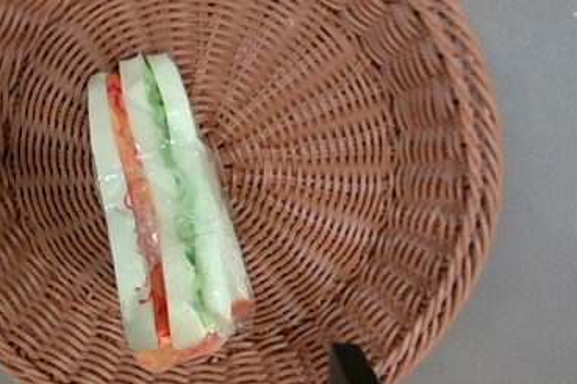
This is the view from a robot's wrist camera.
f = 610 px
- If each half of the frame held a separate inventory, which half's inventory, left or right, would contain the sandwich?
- left
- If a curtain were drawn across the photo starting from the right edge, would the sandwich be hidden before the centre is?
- no
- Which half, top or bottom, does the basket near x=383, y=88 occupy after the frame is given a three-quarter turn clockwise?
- top
